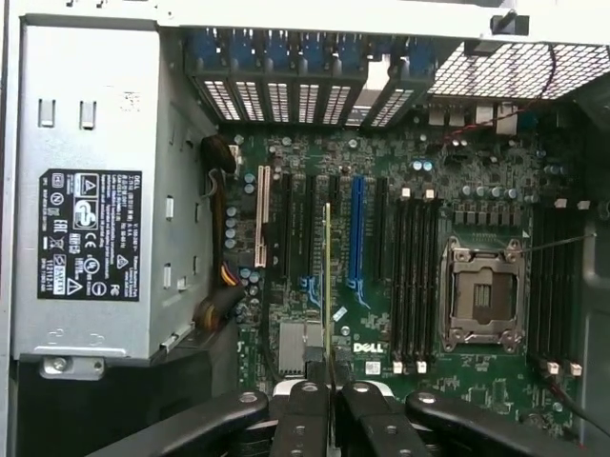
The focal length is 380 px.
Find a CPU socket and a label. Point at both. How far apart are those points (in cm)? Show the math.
CPU socket: at (481, 280), depth ≈ 33.1 cm
Label: at (90, 211), depth ≈ 18.3 cm
Gap across the image ≈ 26.8 cm
Depth gap = 33.1 - 18.3 = 14.8 cm
Total distance = √(gap across the image² + depth gap²) = √(26.8² + 14.8²) = 30.6 cm
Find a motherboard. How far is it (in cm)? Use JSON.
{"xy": [452, 281], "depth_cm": 33.0}
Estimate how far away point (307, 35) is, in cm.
20.0
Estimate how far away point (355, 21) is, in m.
0.18
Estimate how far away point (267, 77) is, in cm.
22.7
